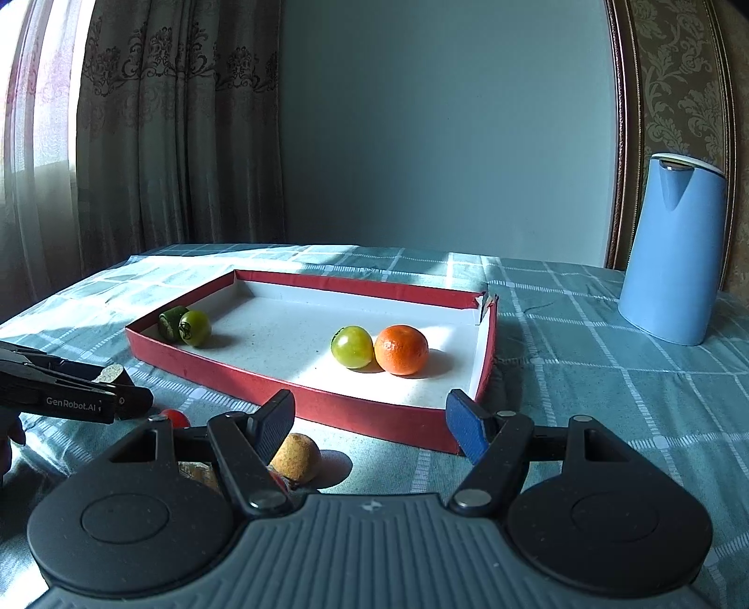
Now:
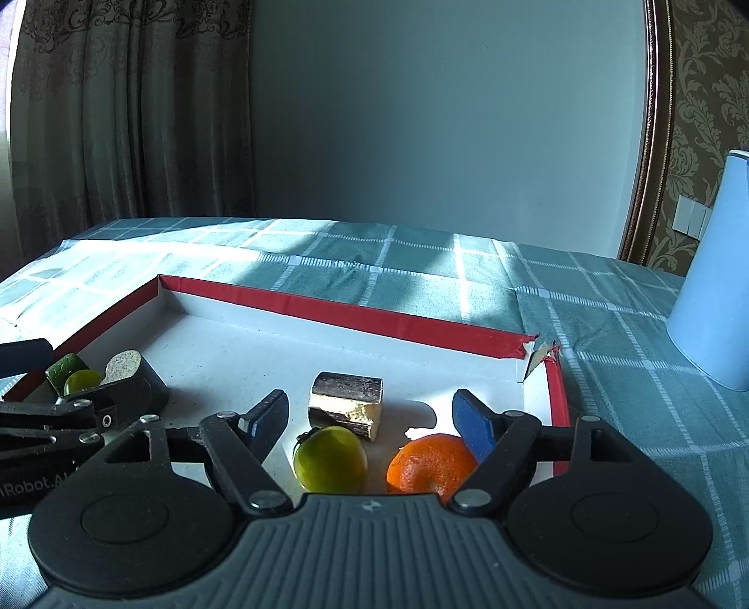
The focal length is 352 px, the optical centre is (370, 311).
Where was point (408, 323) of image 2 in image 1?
[402, 289]
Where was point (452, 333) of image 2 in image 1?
[431, 294]
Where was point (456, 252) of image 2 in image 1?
[448, 263]
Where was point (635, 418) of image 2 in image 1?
[565, 348]
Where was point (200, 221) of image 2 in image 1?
[249, 246]
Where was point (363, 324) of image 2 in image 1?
[375, 293]
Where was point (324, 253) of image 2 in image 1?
[349, 264]
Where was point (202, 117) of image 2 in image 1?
[239, 162]
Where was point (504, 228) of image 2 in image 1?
[505, 255]
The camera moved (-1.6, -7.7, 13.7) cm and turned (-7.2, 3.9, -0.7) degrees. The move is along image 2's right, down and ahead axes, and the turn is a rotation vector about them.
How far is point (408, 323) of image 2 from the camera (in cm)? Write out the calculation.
Match in image 1: (402, 289)
Lens distortion: small
Corrected for the turn = (402, 289) rotated by (7.2, -3.9, 0.7) degrees = (379, 244)
Shift in y = 244 - 323 = -79 px
Pixels from centre = 244 - 311 = -67 px
Depth = (focal length * move down - pixels from centre * move ahead) / shift = (352 * (-7.7) - (-67) * 13.7) / (-79) = (-2710.4 - (-917.9)) / (-79) = -1792.5 / (-79) = 22.7 cm
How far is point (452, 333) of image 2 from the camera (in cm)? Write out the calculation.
Match in image 1: (431, 294)
Lens distortion: small
Corrected for the turn = (431, 294) rotated by (7.2, -3.9, 0.7) degrees = (408, 250)
Shift in y = 250 - 333 = -83 px
Pixels from centre = 250 - 311 = -61 px
Depth = (focal length * move down - pixels from centre * move ahead) / shift = (352 * (-7.7) - (-61) * 13.7) / (-83) = (-2710.4 - (-835.7)) / (-83) = -1874.7 / (-83) = 22.6 cm
